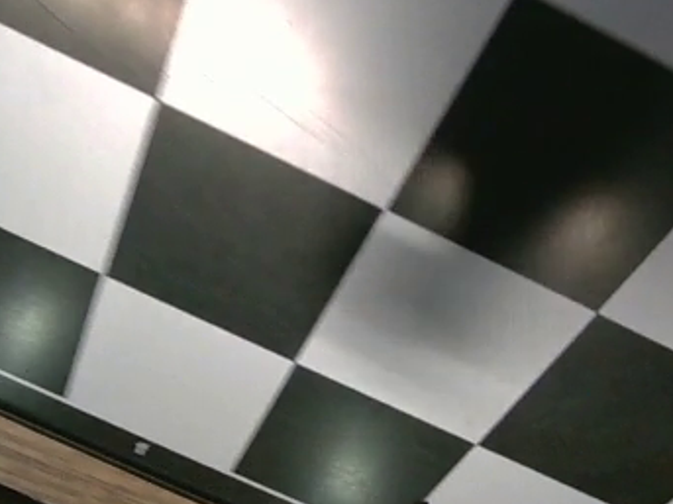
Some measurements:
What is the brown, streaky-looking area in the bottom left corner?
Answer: It is a surface with a wood-grain look.
What's the distance to point (505, 344) from the camera position in mm? Return JSON.
Answer: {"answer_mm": 108}
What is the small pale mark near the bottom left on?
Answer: It is on the dark strip along the edge of the checkered surface.
Tell me the distance between the camera and the board located at (242, 63). I need it in mm. Return JSON.
Answer: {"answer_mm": 91}
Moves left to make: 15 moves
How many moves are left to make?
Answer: 15 moves
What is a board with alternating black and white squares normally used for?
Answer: Playing chess or checkers.
